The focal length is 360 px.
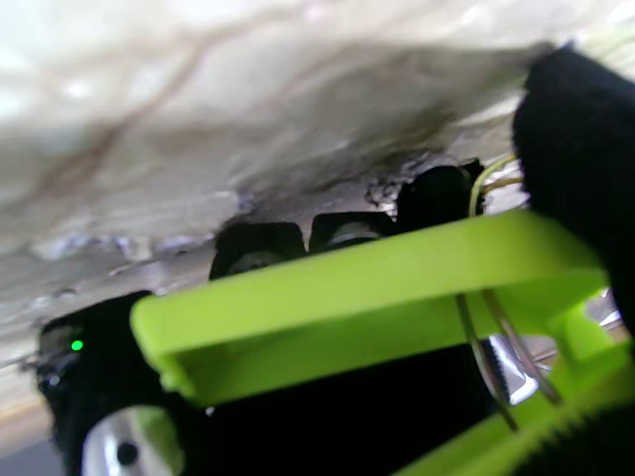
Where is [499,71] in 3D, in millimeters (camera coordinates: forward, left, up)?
(61, -32, 29)

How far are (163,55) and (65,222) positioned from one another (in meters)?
0.04

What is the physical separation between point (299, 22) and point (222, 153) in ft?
0.08

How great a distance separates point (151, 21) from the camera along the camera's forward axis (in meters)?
0.03

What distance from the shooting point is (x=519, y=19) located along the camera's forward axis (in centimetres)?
5.0

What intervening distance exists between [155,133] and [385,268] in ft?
0.12

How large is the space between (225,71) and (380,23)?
1.9 centimetres

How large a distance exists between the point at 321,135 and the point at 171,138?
0.02 meters

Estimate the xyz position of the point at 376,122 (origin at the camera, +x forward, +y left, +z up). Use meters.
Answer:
(0.063, -0.010, 0.020)

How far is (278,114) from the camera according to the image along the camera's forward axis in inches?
1.99

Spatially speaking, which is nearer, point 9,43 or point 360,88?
point 9,43

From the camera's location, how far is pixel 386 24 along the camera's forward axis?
42mm

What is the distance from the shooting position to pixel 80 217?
59 millimetres

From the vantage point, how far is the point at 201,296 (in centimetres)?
6.3

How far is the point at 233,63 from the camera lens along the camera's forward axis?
0.129 ft

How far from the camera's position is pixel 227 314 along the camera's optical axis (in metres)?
0.06

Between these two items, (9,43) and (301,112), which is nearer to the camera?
(9,43)

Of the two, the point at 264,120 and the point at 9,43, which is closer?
the point at 9,43

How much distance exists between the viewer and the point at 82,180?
5.0cm

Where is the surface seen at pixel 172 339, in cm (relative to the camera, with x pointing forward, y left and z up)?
(6.2, 2.4, -1.7)
